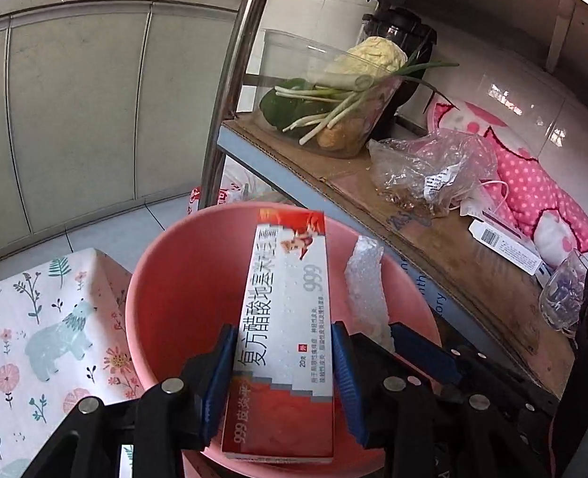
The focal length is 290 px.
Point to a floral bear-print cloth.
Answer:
(4, 363)

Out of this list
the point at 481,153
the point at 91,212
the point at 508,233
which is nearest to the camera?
the point at 481,153

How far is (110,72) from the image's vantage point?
575 millimetres

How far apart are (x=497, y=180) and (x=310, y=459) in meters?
0.509

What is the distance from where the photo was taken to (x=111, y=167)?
766mm

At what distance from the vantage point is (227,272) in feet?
0.858

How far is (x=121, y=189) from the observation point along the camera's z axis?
84.4cm

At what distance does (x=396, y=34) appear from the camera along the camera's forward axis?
0.417 m

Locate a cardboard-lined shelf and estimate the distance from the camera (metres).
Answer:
[451, 239], 0.323 metres

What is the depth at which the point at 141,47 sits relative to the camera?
0.593 m

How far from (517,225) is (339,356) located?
1.685ft

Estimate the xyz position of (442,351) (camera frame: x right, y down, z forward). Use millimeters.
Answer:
(90, 66, 149)

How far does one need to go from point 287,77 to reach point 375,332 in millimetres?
348

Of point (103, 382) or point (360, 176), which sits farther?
point (360, 176)

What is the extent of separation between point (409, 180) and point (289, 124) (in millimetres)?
183

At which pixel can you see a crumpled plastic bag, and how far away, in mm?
(433, 169), 291 mm

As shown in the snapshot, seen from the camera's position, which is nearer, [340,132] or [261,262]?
[261,262]

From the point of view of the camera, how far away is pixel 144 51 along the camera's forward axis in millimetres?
609

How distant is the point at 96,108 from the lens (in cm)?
61.1

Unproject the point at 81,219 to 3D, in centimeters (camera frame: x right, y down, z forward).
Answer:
(-70.2, -7.8, 77.5)
